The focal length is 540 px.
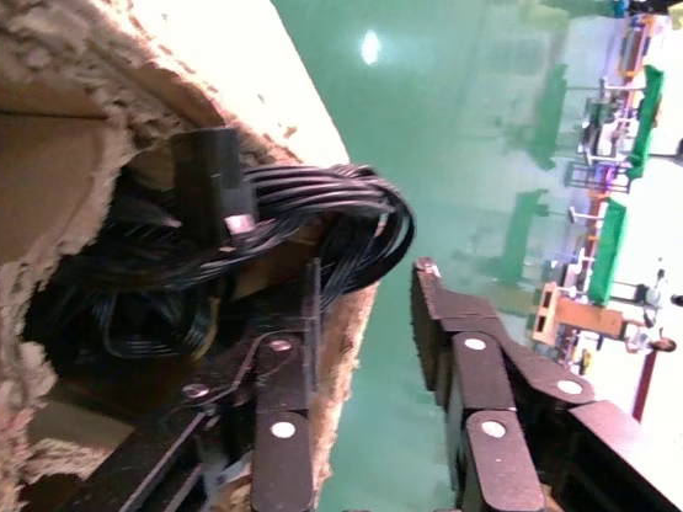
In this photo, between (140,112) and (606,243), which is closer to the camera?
(140,112)

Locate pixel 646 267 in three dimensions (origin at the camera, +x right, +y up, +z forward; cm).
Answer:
(350.9, -13.8, 619.3)

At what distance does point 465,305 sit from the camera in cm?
12.4

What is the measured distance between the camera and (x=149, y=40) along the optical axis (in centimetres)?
9.9

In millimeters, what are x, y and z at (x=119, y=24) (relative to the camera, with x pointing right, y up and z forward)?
(-38, 40, 93)

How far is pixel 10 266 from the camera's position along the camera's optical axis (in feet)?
0.39

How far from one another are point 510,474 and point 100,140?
103mm

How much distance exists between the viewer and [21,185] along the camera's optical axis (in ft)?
0.41

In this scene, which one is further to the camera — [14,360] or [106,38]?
[14,360]

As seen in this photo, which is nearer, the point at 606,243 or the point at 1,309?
the point at 1,309

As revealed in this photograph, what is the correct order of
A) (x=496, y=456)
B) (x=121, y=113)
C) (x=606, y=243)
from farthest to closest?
(x=606, y=243), (x=121, y=113), (x=496, y=456)

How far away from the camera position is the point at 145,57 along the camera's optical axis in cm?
10.0

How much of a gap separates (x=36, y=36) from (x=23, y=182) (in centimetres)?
4.6

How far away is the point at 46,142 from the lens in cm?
12.3

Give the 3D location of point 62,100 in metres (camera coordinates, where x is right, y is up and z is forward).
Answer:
(-0.058, 0.032, 0.110)

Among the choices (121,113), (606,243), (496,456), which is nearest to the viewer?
(496,456)

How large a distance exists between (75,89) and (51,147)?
0.086ft

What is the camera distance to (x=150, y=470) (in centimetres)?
7.8

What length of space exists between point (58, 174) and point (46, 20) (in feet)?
0.14

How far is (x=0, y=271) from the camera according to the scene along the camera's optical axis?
0.12 metres

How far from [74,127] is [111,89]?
0.02 metres

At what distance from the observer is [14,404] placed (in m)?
0.11
